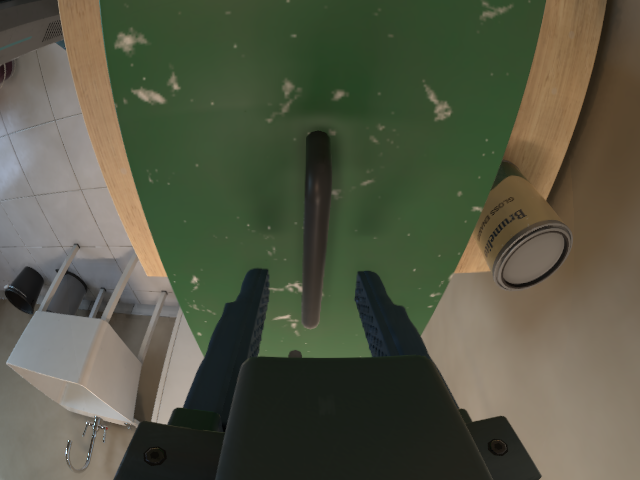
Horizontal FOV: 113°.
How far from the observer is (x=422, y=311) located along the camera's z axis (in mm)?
250

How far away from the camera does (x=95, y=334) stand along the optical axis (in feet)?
3.717

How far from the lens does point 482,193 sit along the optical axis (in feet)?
0.569

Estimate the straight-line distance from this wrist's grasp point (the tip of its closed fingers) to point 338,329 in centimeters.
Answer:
11.0

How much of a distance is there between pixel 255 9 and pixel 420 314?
9.43 inches

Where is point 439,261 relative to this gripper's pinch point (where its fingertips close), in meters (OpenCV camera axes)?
(0.086, -0.008, 0.044)

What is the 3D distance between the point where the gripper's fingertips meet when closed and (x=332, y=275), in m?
0.051

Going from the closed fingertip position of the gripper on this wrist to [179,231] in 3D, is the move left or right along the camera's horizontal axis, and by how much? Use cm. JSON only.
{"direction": "left", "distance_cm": 8.3}

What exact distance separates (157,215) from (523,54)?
219 millimetres

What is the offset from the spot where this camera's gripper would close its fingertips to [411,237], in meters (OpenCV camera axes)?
(0.061, -0.025, 0.028)

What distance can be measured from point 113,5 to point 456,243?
0.235 meters

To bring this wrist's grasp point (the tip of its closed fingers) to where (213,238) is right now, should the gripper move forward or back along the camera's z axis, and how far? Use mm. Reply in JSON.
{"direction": "forward", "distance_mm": 24}

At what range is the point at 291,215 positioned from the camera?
181mm

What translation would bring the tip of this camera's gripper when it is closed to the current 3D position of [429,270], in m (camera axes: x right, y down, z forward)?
(0.080, -0.002, 0.050)

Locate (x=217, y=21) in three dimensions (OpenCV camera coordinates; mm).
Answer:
(-43, -92, 110)

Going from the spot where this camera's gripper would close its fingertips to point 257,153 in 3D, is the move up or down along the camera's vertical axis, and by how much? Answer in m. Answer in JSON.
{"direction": "up", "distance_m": 0.066}

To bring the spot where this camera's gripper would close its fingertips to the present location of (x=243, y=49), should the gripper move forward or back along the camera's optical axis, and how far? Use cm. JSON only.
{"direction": "back", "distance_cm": 4.8}

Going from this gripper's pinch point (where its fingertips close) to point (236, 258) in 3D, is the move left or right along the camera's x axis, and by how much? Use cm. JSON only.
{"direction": "left", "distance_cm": 5.0}

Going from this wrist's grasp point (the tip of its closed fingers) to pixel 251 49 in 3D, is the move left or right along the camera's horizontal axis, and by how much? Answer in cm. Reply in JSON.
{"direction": "left", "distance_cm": 2.5}

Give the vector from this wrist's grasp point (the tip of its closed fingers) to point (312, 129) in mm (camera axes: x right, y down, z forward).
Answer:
(0, -75, -20)
